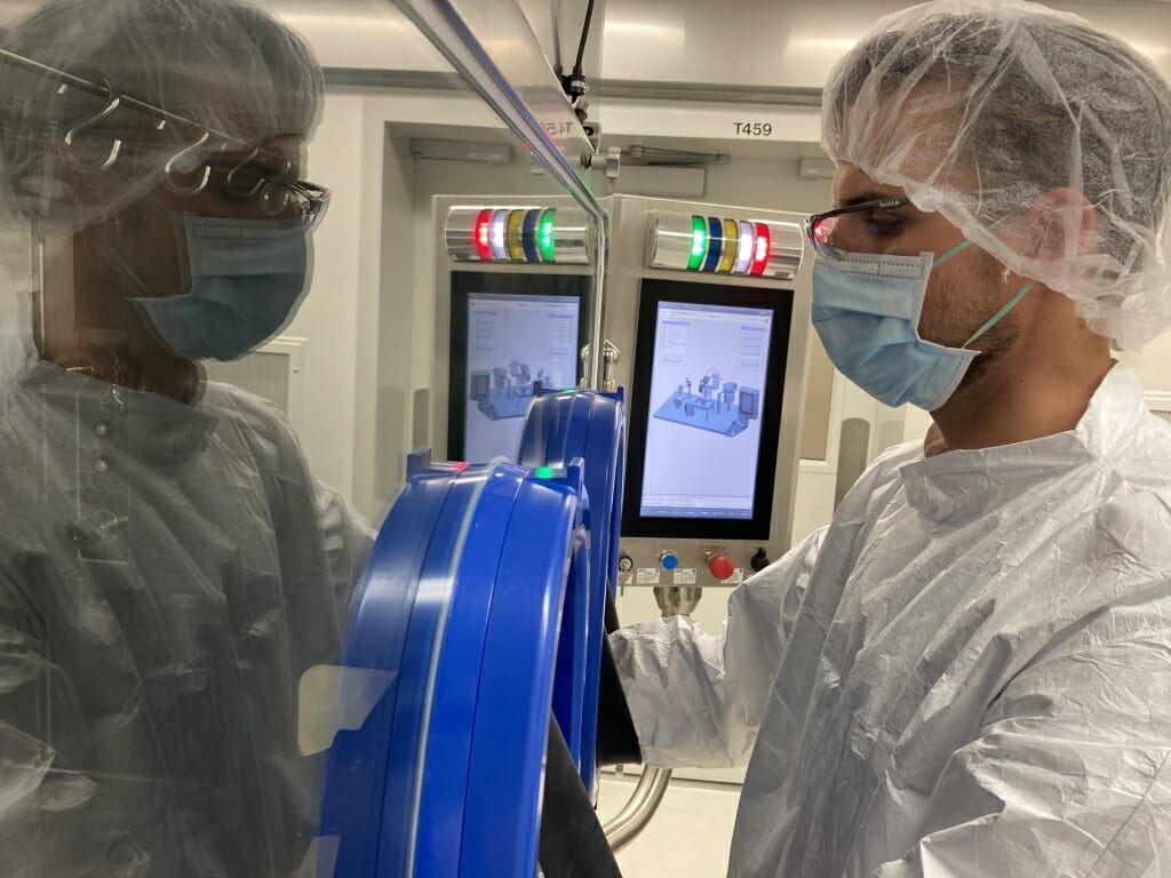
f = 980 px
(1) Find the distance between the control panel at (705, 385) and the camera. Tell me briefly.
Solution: Around 137.1 centimeters.
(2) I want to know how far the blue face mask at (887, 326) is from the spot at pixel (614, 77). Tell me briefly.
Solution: roughly 80.4 centimeters
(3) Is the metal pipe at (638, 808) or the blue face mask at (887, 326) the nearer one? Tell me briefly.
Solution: The blue face mask.
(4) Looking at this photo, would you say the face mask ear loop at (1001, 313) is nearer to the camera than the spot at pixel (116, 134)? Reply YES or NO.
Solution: NO.
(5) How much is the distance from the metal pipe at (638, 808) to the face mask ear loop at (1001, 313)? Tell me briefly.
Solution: ~68.9 centimeters
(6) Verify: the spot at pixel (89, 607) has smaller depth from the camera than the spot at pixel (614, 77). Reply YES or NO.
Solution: YES.
